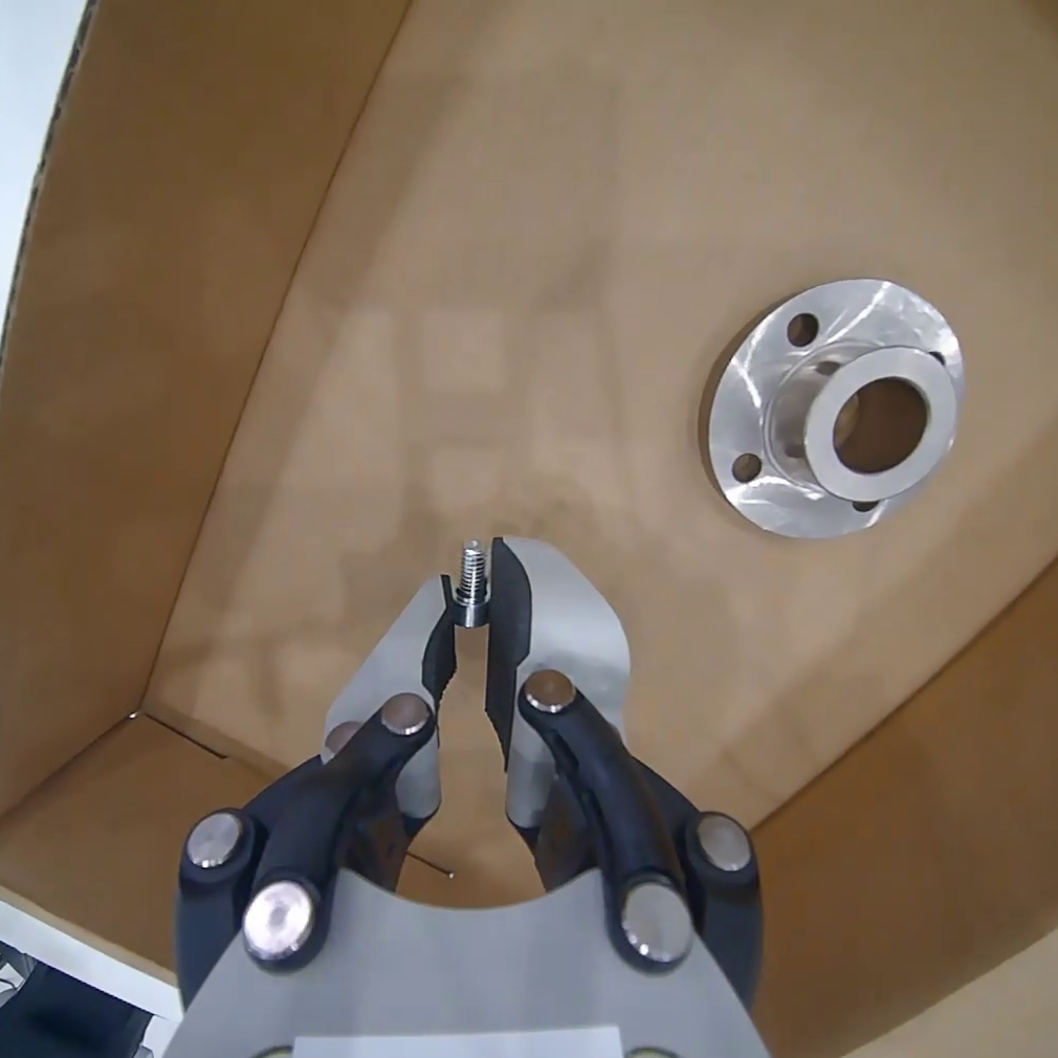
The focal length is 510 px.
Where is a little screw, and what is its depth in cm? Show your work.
Location: (469, 571)
Edge pixels: (470, 541), (470, 629)
Size in pixels = 629 − 541 = 88 px
Physical size ≈ 2.1 cm
Depth = focal length × physical size / size in pixels = 510 × 2.1 / 88 = 12.2 cm
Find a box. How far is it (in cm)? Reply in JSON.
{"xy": [181, 442], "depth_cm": 10.8}
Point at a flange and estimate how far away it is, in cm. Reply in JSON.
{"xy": [831, 420], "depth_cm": 9.4}
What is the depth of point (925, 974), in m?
0.098
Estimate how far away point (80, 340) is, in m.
0.071
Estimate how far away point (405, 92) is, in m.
0.096
